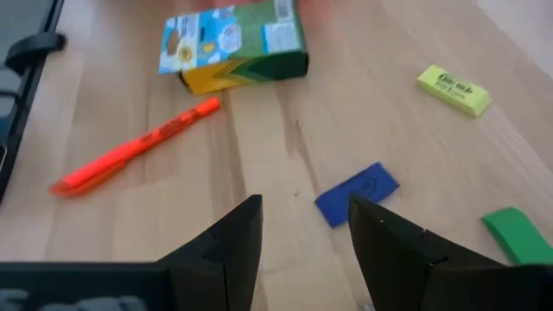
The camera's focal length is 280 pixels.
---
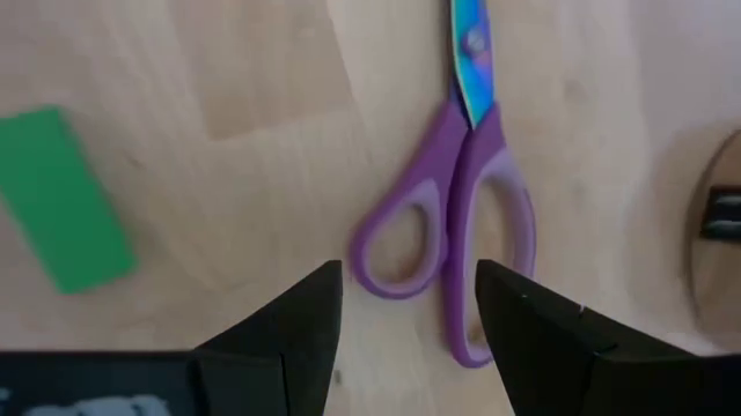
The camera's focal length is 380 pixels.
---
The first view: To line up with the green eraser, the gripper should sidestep right.
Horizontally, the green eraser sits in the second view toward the left.
